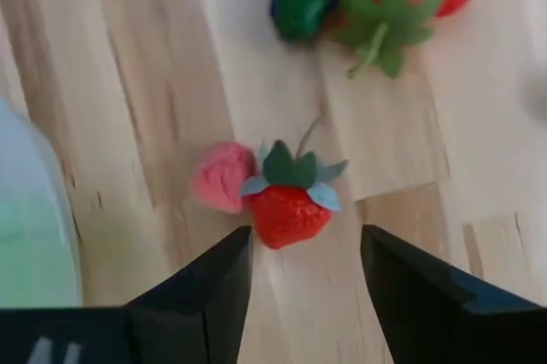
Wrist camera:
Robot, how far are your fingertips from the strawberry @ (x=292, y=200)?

Estimated at 0.016 m.

